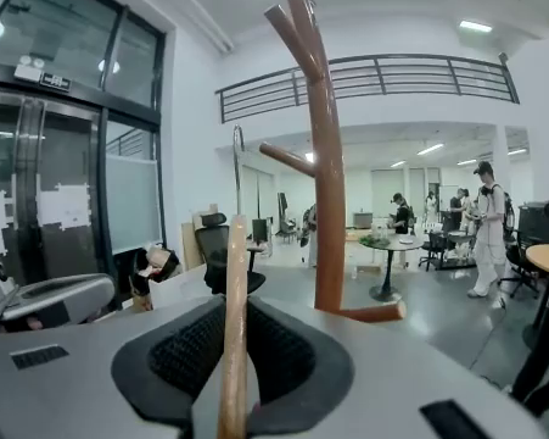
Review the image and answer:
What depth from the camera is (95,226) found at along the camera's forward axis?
1614mm

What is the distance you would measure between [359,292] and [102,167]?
3999mm

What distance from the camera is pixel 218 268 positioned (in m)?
1.850

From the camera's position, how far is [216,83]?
138.50 inches

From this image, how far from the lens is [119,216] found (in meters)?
1.977

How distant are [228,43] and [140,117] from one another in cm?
309.0

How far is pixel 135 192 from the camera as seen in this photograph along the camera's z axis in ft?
7.248

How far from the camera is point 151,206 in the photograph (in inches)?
98.92

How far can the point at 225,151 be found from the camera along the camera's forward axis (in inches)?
160.27

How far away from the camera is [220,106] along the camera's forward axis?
3.611m

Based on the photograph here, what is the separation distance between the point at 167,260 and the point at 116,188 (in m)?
1.236

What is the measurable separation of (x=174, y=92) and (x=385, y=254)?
5549 mm

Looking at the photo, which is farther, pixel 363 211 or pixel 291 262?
pixel 363 211

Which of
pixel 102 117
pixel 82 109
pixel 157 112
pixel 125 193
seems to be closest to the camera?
pixel 82 109

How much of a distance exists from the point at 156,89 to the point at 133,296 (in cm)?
347.7

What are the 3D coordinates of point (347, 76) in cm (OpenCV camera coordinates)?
(151.3, -266.0, 291.7)

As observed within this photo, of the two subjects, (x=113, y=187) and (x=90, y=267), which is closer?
(x=90, y=267)

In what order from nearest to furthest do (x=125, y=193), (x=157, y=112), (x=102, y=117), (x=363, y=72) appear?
(x=102, y=117) < (x=125, y=193) < (x=157, y=112) < (x=363, y=72)

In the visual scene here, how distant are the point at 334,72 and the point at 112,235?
4701 millimetres

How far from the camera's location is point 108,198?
1801mm

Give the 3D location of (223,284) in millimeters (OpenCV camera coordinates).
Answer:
(-542, 727, 1921)

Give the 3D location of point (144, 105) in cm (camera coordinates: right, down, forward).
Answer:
(-195.6, -177.7, 207.5)

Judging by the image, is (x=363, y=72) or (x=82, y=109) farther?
(x=363, y=72)
